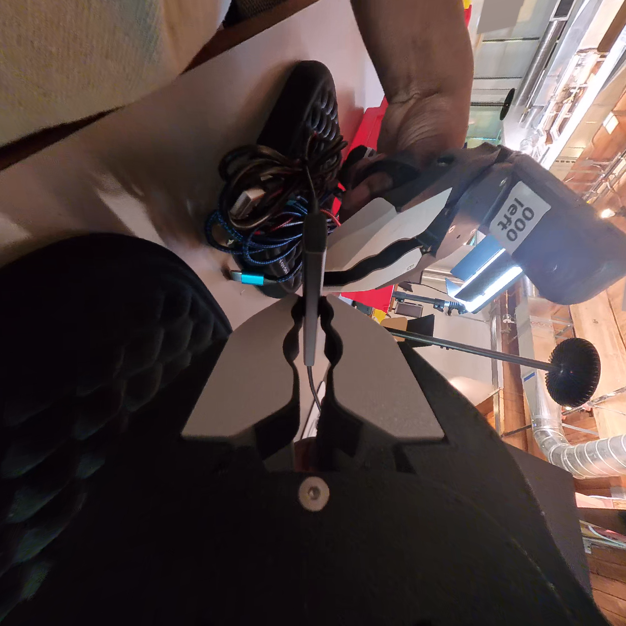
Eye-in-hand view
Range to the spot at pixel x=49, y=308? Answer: From where the picture was taken, the spot at pixel x=49, y=308 is about 2.9 inches away.
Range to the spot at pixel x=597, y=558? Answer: From where the picture was taken, the spot at pixel x=597, y=558 is about 107.5 inches away.
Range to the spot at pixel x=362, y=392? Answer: From where the picture was taken, the spot at pixel x=362, y=392 is about 3.0 inches away.
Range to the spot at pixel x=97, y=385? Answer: From where the picture was taken, the spot at pixel x=97, y=385 is about 3.5 inches away.
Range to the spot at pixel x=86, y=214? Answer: From where the picture was taken, the spot at pixel x=86, y=214 is about 3.6 inches away.
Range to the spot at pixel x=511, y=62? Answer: From where the picture was taken, the spot at pixel x=511, y=62 is about 194.0 inches away.
